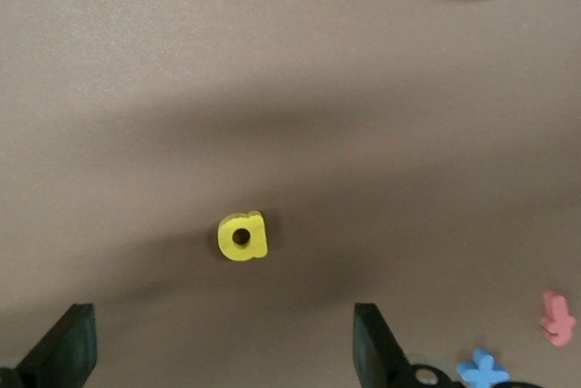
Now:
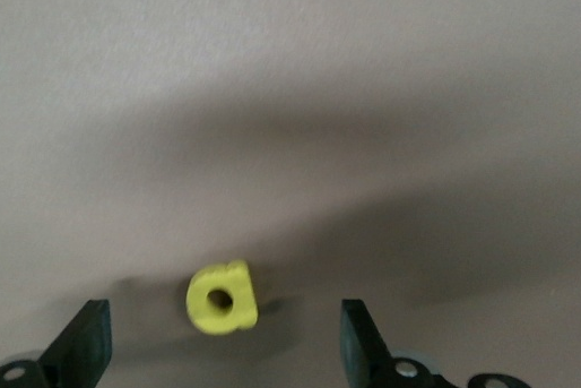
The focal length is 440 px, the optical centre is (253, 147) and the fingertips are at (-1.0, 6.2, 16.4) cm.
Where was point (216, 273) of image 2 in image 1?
[240, 218]
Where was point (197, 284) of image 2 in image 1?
[225, 226]
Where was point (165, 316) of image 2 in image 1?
[199, 249]
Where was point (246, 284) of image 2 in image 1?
[261, 226]
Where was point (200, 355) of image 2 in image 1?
[227, 276]
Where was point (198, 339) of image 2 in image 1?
[225, 264]
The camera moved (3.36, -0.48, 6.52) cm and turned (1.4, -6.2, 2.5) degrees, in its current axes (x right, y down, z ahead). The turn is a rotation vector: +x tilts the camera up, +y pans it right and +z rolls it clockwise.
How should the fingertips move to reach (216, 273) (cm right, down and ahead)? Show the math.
In image 1: (240, 218)
Lens distortion: small
Without the rotation = (240, 218) rotated by (-1.4, 6.2, -2.5) degrees = (291, 229)
Disparity in x = 291 − 216 = 75 px
Pixels from centre = 291 − 253 = 38 px
Depth = (focal length × move right − pixels from centre × move ahead) / disparity = (440 × 3.36 − 38 × 6.52) / 75 = (1478.4 − 247.76) / 75 = 1230.64 / 75 = 16.4 cm
Right of the camera = (x − centre x) × depth / focal length = (216 − 253) × 16.4 / 440 = -1.4 cm
Down from the camera = (y − centre y) × depth / focal length = (273 − 147) × 16.4 / 440 = 4.7 cm
Offset = (right, down, depth) − fingertips = (-1.4, 4.7, 16.4) − (-1.0, 6.2, 16.4) = (-0.4, -1.5, 0.0) cm
Is that point where the fingertips would close? maybe
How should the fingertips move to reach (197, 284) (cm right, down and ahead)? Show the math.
In image 1: (225, 226)
Lens distortion: small
Without the rotation = (225, 226) rotated by (-1.4, 6.2, -2.5) degrees = (276, 237)
Disparity in x = 276 − 197 = 79 px
Pixels from centre = 276 − 253 = 23 px
Depth = (focal length × move right − pixels from centre × move ahead) / disparity = (440 × 3.36 − 23 × 6.52) / 79 = (1478.4 − 149.96) / 79 = 1328.44 / 79 = 16.8 cm
Right of the camera = (x − centre x) × depth / focal length = (197 − 253) × 16.8 / 440 = -2.1 cm
Down from the camera = (y − centre y) × depth / focal length = (284 − 147) × 16.8 / 440 = 5.2 cm
Offset = (right, down, depth) − fingertips = (-2.1, 5.2, 16.8) − (-1.0, 6.2, 16.4) = (-1.1, -1.0, 0.4) cm
Is that point where the fingertips would close? yes
